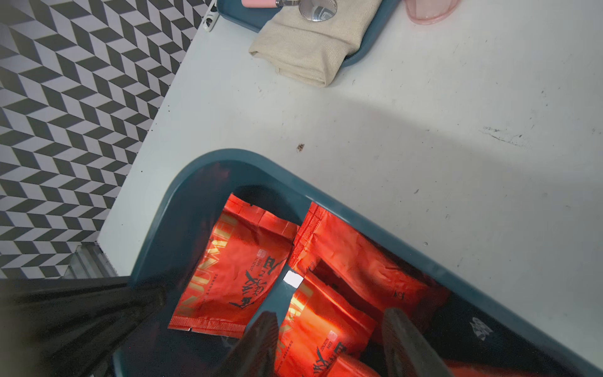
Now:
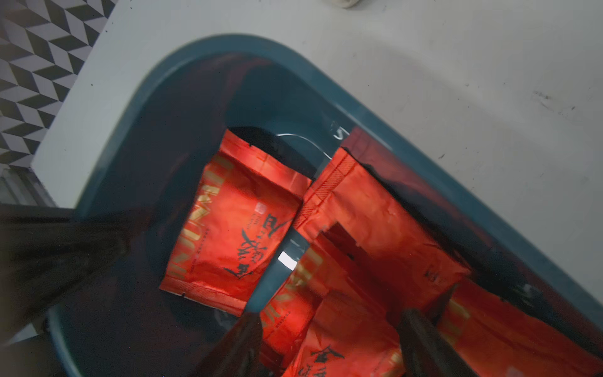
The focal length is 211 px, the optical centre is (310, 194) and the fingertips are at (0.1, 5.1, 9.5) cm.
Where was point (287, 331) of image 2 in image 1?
[293, 361]
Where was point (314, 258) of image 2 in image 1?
[305, 291]
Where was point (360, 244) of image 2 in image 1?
[340, 274]
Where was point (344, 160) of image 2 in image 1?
[317, 209]
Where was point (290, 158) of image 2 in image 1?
[281, 207]
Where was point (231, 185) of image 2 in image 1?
[236, 238]
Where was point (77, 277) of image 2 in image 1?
[132, 326]
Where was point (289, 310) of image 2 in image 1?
[291, 340]
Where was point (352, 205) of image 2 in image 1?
[330, 243]
